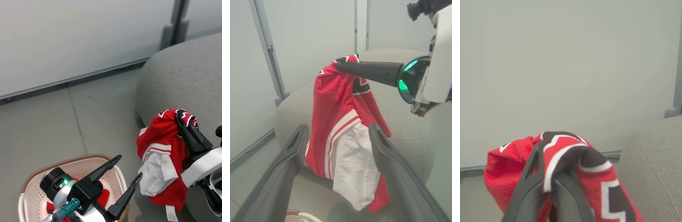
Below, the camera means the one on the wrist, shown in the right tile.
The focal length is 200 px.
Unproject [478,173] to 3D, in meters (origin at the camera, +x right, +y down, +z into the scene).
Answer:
(-0.462, 0.311, 0.925)

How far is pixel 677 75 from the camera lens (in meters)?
0.71

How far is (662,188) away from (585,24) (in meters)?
0.50

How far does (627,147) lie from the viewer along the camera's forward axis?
49.7 cm

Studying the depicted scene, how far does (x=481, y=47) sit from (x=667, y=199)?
0.65 m

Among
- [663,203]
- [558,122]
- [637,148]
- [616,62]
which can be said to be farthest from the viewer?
[558,122]

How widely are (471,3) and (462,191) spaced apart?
751 millimetres

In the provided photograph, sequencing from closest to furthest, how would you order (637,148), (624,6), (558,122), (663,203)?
1. (663,203)
2. (637,148)
3. (624,6)
4. (558,122)

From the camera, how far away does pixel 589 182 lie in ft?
0.29

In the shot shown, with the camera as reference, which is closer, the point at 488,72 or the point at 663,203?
the point at 663,203

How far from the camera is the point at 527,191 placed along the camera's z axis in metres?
0.07

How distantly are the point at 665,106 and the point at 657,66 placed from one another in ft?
0.50

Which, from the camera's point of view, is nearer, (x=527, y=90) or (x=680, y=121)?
(x=680, y=121)

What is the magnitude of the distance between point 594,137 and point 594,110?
0.12 metres

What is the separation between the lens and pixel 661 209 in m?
0.30

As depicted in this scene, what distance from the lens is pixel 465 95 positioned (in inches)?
27.88

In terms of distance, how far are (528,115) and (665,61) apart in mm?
494

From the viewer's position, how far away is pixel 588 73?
0.70 meters

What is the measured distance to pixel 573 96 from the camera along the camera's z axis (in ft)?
2.39

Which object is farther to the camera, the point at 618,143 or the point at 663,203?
the point at 618,143

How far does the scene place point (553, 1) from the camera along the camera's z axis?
60.1 centimetres

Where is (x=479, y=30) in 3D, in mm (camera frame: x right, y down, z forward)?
(-287, -253, 621)

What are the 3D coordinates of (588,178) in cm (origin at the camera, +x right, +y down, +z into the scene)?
(0.8, 3.1, 9.0)
